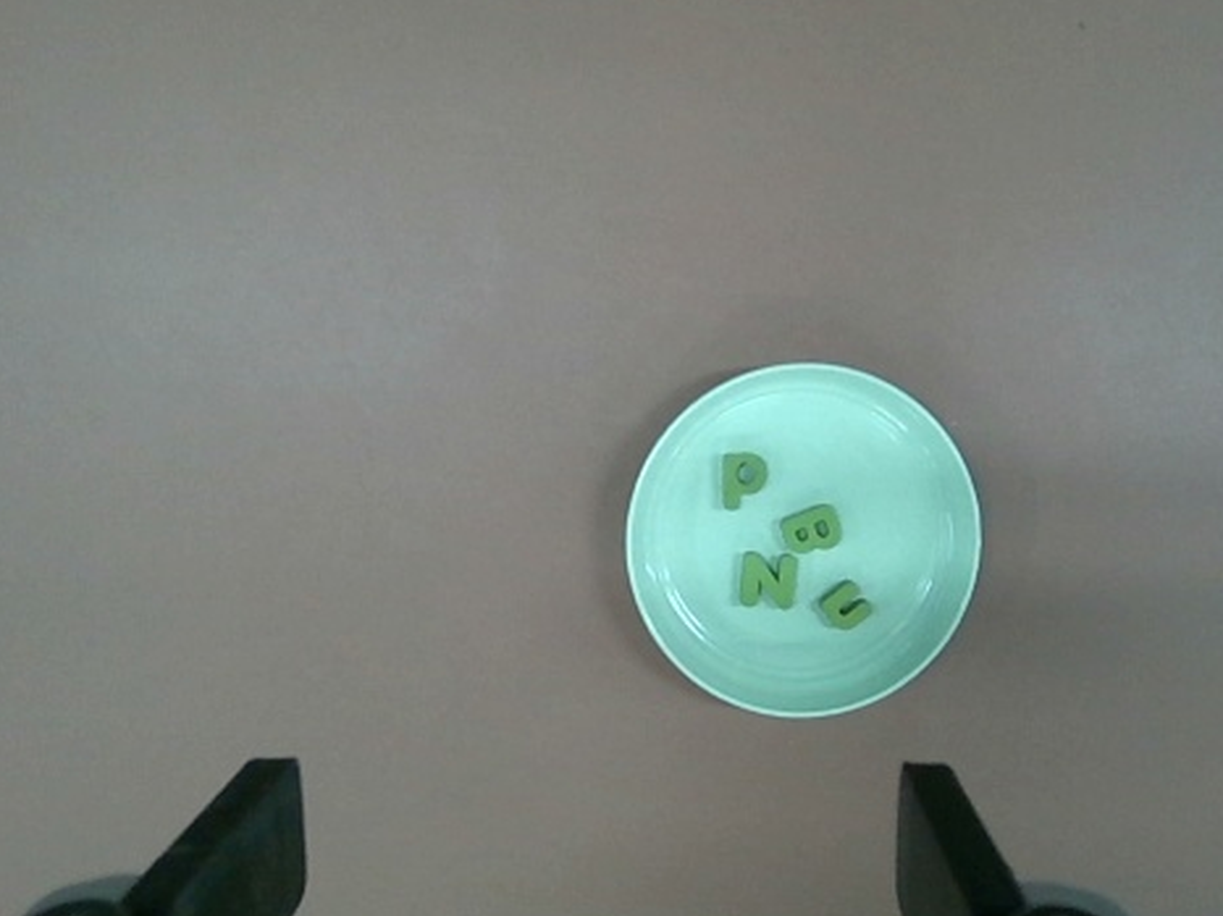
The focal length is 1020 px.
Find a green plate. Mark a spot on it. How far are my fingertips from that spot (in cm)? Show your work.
Where the fingertips would meet: pixel (600, 821), depth ≈ 16.4 cm
Green plate: pixel (746, 610), depth ≈ 59.4 cm
Ahead = object depth − fingertip depth = 59.4 − 16.4 = 43.0 cm
Right of the fingertips ≈ 5.8 cm
Down from the fingertips ≈ 3.9 cm
Straight-line distance = √(ahead² + right² + down²) = √(43.0² + 5.8² + 3.9²) = 43.6 cm
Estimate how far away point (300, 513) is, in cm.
58.4
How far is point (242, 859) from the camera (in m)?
0.13
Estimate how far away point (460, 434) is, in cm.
58.5
